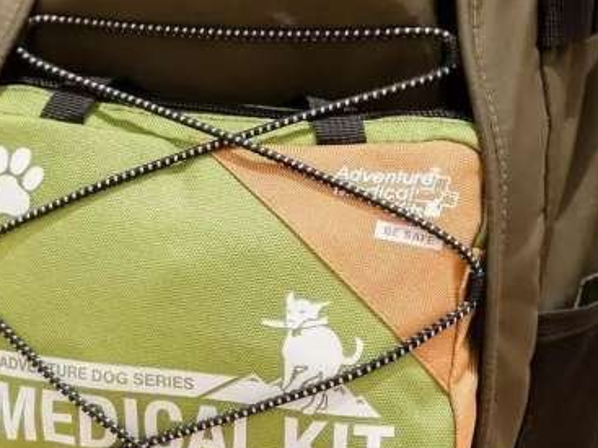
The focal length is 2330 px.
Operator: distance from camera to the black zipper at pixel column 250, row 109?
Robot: 84.5 cm
